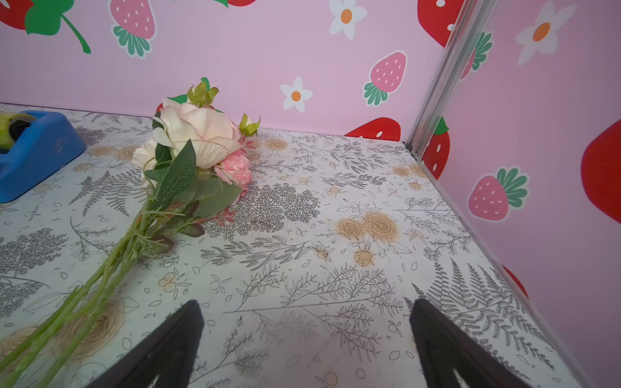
side offset from the gripper to the bouquet near (x=192, y=162): 10.4 cm left
side offset from the gripper to the blue tape dispenser near (x=59, y=144): 32.2 cm left
side offset from the gripper to the grey fern-printed table covering near (x=341, y=239): 3.9 cm right
depth of the bouquet near (x=192, y=162): 19.4 cm
the grey fern-printed table covering near (x=341, y=239) forward offset from the gripper tips along the gripper's axis: 14.1 cm
gripper line to the blue tape dispenser near (x=59, y=144), vertical (wrist cam): 1.2 cm up
